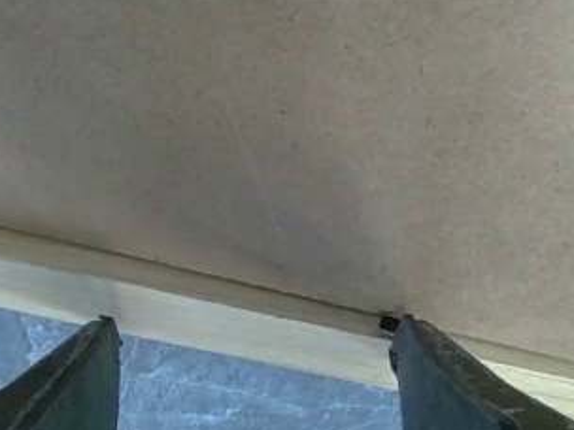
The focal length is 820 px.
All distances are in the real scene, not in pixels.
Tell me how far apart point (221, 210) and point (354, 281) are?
1.12 inches

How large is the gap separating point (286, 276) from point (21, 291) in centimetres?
4.9

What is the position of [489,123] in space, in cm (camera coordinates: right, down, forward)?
(3.0, -1.3, 12.2)

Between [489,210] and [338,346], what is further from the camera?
[338,346]

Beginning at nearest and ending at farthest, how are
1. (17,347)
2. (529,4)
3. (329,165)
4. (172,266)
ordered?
(529,4) < (329,165) < (172,266) < (17,347)

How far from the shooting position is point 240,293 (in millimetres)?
151

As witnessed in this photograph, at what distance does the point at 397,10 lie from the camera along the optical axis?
11.0 cm

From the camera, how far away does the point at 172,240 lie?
14.6 cm

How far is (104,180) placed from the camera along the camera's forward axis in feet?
0.448

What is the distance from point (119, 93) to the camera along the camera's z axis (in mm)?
124

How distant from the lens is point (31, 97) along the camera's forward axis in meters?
0.126

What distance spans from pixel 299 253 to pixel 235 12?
4.8 centimetres

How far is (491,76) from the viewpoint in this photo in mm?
116

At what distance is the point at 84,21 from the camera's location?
0.380ft

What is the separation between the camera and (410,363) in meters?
0.133

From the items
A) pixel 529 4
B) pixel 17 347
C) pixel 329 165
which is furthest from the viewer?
pixel 17 347

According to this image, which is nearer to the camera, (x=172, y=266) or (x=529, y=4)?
(x=529, y=4)

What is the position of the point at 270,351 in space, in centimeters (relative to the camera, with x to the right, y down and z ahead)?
(-0.3, 2.7, 15.8)

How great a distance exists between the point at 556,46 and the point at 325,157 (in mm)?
38

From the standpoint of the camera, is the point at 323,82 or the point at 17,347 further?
the point at 17,347

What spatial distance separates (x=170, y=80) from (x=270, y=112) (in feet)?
0.051

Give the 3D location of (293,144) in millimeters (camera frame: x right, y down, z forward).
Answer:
(1, -11, 128)
